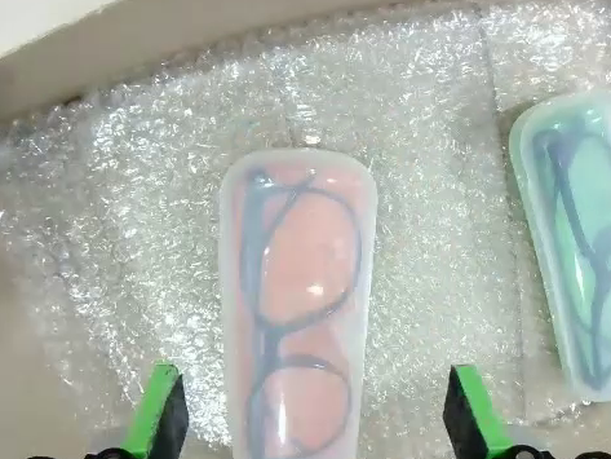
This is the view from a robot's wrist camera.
### What's the depth of the green case at [587, 245] in this frame?
[A] 44.6 centimeters [B] 28.9 centimeters [C] 68.8 centimeters [D] 18.7 centimeters
D

### Say how far the bubble wrap at [438, 110] is from the green case at [587, 245].
[A] 2.9 centimeters [B] 1.6 centimeters [C] 5.2 centimeters [D] 9.2 centimeters
D

### If I drew a straight line from the pink case at [299, 330] to the point at [377, 53], how long would it be?
[A] 12.5 centimeters [B] 7.2 centimeters
A

### depth of the bubble wrap at [438, 110]
[A] 13.4 centimeters [B] 6.5 centimeters [C] 19.4 centimeters [D] 9.3 centimeters
C

### Are the camera and the pink case at [299, 330] separated by more than 30 centimeters?
[A] Yes [B] No
B

### How far are the point at [203, 159] and the point at [394, 216] from each other?
[A] 5.7 centimeters [B] 8.6 centimeters
B

### From this vantage point, how far off is the point at [342, 394]?
[A] 3.9 centimeters [B] 21.8 centimeters [C] 12.2 centimeters [D] 6.9 centimeters
B

### How far is it from the point at [342, 394] over to the point at [150, 195]?
[A] 12.9 centimeters [B] 7.9 centimeters
A

